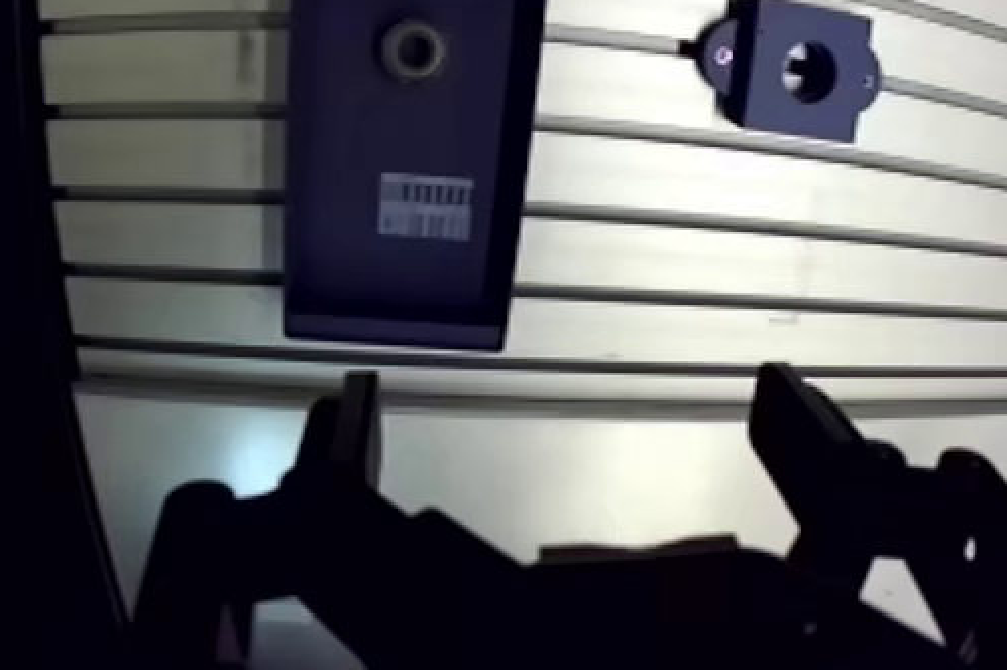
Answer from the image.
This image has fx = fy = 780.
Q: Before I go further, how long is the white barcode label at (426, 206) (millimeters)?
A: 52 millimeters
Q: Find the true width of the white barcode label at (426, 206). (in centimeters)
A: 3.6 centimeters
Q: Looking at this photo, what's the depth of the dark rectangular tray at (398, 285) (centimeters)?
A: 44.5 centimeters
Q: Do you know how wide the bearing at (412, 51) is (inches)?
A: 1.3 inches
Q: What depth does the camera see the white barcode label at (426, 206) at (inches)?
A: 16.8 inches
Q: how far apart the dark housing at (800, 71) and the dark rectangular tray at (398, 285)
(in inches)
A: 10.5 inches
